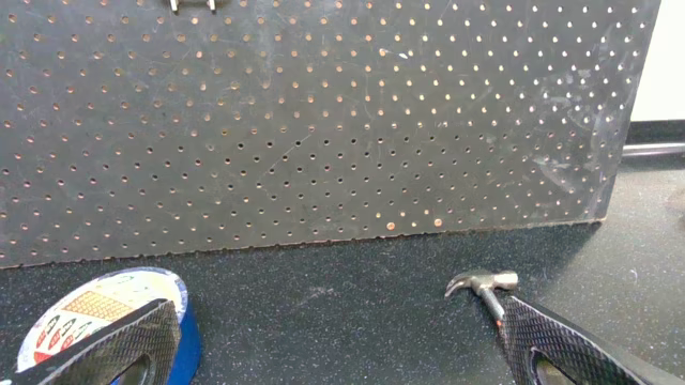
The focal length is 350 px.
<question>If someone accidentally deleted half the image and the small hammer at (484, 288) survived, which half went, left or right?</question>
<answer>left</answer>
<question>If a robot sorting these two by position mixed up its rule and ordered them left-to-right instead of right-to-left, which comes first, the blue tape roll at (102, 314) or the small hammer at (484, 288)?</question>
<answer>the blue tape roll</answer>
